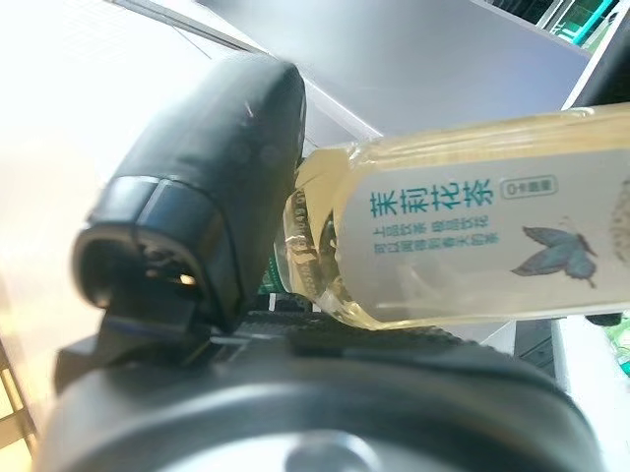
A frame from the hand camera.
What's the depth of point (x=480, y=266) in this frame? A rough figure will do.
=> 8cm.
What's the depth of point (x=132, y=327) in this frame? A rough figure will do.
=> 5cm.
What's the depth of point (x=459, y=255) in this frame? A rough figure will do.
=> 8cm.
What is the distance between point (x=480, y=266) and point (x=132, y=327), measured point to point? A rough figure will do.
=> 8cm.
